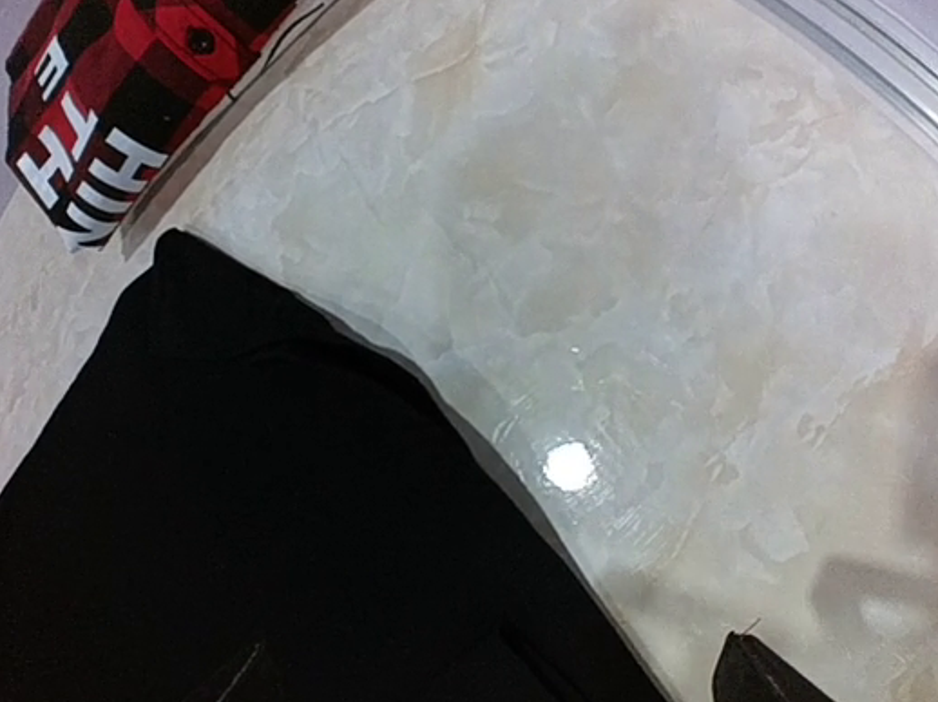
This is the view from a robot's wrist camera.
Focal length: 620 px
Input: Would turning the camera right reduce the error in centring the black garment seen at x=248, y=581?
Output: no
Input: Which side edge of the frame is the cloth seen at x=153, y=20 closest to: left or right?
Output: left
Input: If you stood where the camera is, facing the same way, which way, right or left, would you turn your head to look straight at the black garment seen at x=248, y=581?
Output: left
